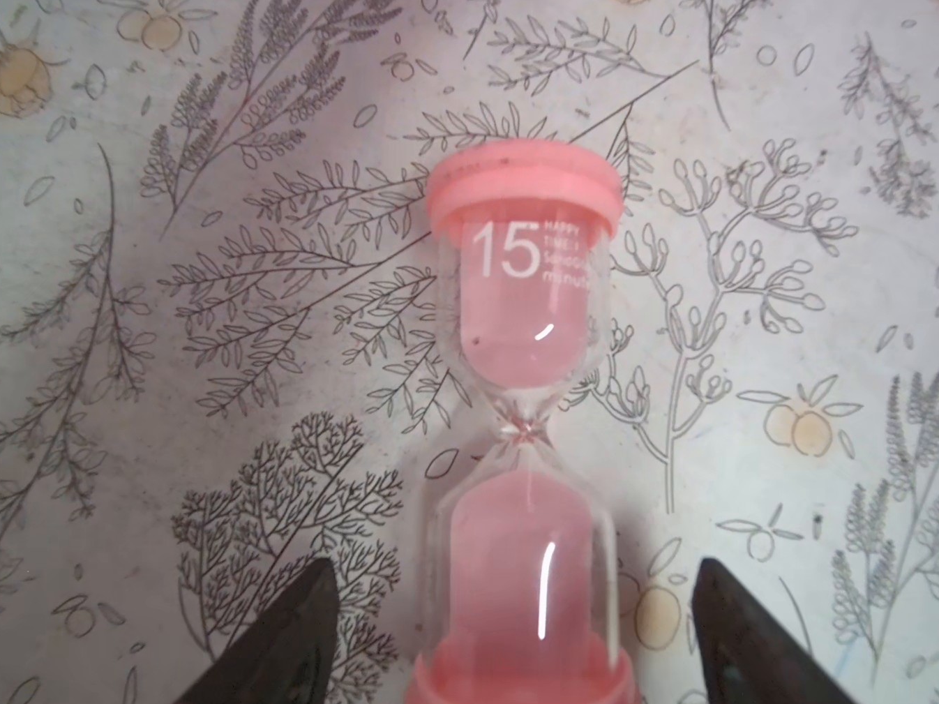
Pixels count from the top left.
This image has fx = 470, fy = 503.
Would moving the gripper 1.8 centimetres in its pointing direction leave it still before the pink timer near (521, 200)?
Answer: yep
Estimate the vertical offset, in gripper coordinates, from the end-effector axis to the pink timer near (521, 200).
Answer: 6.4 centimetres up
